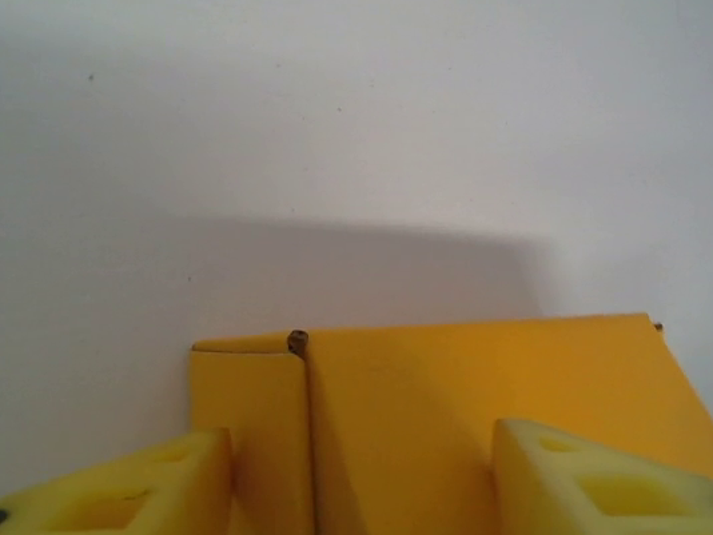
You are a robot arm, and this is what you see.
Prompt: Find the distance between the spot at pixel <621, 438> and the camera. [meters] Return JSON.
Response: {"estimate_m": 0.123}

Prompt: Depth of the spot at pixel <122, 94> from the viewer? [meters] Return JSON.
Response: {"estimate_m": 0.114}

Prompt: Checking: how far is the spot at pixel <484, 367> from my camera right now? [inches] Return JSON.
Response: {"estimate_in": 4.3}

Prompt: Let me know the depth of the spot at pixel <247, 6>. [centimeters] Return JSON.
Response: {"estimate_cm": 13.8}

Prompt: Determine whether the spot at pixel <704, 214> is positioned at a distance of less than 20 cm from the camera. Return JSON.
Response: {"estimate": false}

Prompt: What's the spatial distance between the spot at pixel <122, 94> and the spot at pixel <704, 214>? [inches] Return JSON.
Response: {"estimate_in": 15.4}

